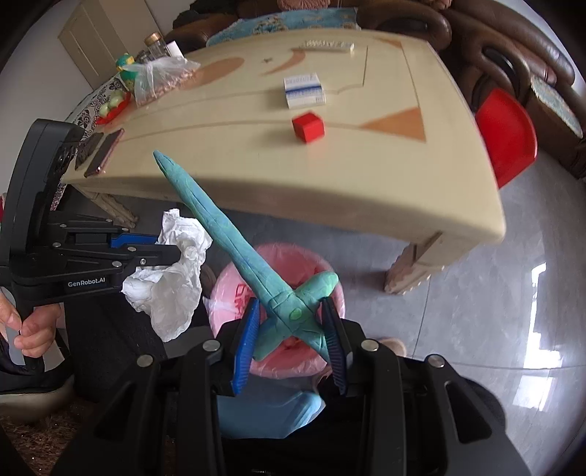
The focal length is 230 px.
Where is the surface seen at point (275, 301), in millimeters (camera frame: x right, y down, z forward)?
(-8, 29, 117)

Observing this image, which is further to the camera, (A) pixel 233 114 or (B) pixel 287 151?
(A) pixel 233 114

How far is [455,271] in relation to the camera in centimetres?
59.4

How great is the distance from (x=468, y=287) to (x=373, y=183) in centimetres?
63.0

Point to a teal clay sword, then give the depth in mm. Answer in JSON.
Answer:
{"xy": [227, 227], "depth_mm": 126}

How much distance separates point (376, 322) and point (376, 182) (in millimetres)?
490

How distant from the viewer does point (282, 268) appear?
51.2 cm

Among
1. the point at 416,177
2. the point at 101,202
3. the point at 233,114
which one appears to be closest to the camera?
the point at 416,177

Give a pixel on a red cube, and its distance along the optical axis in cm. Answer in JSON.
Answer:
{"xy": [308, 126], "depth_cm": 25.0}

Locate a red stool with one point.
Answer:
(507, 136)

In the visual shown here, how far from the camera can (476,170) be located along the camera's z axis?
218mm

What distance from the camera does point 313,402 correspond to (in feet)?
1.637

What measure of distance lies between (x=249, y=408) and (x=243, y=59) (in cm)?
87.7

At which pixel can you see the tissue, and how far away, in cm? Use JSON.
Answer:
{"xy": [172, 278], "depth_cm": 17.3}

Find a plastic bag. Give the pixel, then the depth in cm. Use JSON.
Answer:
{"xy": [161, 79], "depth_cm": 44.7}

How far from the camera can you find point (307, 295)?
0.121m

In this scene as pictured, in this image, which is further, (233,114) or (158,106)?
(158,106)

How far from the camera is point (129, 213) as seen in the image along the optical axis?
884mm

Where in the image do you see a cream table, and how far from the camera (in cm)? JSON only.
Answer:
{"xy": [256, 161], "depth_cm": 27.9}

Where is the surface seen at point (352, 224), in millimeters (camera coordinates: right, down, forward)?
(86, -32, 301)

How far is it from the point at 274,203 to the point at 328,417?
0.341 m

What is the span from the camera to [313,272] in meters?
0.454

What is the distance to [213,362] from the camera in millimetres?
71
